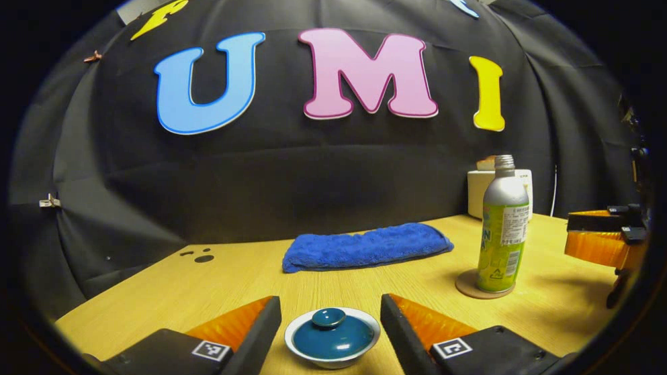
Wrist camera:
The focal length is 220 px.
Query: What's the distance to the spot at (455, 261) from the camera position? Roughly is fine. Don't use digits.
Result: Two hundred ninety-four millimetres
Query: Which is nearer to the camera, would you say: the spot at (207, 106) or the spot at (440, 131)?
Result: The spot at (207, 106)
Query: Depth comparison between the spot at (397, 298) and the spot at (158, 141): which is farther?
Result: The spot at (158, 141)
